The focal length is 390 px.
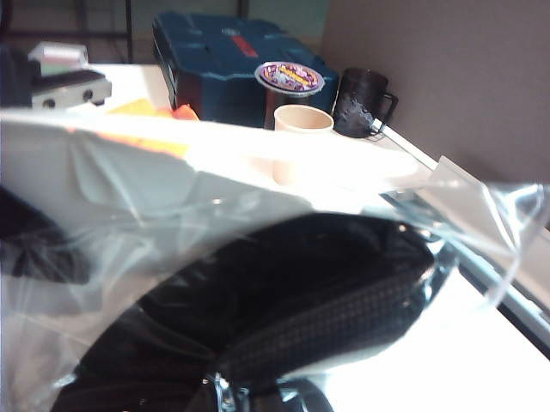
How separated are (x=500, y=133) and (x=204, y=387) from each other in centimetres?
53.6

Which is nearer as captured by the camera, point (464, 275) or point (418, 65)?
point (464, 275)

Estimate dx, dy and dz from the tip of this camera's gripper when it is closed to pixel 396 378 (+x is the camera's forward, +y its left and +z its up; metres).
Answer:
(0.228, -0.105, -0.106)

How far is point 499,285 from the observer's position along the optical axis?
16.76 inches

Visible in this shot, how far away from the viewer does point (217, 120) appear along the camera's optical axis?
2.035 feet

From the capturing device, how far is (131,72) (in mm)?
762

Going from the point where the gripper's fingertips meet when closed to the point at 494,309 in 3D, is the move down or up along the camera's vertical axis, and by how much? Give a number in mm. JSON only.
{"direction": "down", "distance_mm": 71}

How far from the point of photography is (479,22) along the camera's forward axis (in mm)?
507

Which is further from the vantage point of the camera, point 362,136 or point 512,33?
point 362,136

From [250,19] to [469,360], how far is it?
0.813 metres

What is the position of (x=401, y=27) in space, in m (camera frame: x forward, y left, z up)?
(0.625, -0.194, 0.282)

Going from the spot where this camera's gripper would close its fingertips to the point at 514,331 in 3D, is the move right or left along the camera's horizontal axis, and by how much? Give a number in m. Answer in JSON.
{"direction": "right", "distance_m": 0.239}

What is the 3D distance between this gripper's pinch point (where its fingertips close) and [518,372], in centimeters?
35.3

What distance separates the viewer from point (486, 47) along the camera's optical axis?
1.654ft

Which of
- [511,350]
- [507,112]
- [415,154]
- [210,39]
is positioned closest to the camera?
[511,350]

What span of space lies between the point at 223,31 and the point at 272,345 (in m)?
0.788

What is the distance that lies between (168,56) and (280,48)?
0.207 metres

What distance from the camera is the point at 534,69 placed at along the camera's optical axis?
0.455 m

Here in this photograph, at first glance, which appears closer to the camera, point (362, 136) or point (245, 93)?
point (245, 93)

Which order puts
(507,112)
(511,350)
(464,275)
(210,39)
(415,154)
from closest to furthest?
(511,350) → (464,275) → (507,112) → (415,154) → (210,39)

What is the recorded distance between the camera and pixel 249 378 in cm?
9.3

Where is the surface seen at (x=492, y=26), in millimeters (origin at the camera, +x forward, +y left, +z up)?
(491, -267, 224)

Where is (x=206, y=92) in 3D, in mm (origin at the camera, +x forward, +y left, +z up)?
(583, 109, 168)

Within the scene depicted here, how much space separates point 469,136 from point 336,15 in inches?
15.07

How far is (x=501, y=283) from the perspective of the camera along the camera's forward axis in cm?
42.4

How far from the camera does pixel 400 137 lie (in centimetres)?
67.4

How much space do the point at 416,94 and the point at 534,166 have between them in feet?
0.706
